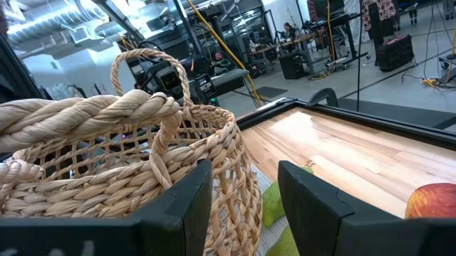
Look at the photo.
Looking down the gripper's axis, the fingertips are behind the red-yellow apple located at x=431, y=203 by 0.07 m.
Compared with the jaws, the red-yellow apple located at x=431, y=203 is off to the right.
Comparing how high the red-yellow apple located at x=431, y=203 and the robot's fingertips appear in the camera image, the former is lower.
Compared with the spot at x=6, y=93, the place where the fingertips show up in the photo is lower.
